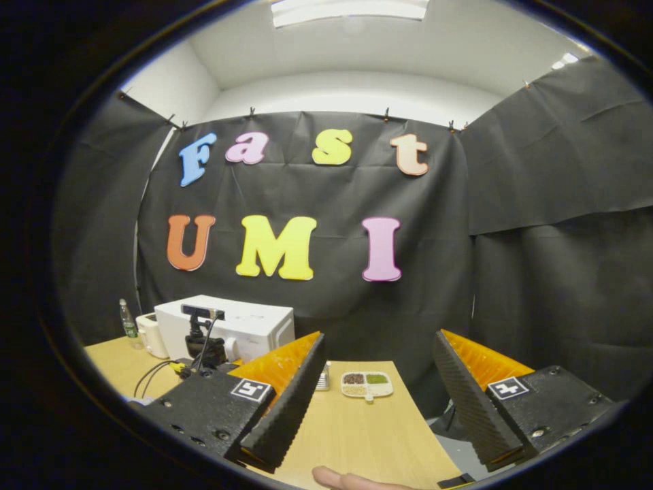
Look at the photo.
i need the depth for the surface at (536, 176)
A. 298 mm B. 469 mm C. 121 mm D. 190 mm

B. 469 mm

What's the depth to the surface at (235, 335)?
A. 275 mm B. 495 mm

B. 495 mm

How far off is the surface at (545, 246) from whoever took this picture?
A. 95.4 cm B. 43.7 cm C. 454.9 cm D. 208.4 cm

B. 43.7 cm

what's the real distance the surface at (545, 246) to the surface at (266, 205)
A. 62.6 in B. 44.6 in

B. 44.6 in

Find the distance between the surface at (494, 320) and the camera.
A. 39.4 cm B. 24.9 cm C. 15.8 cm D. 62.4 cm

D. 62.4 cm

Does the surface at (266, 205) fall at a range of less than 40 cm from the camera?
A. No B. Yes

A. No

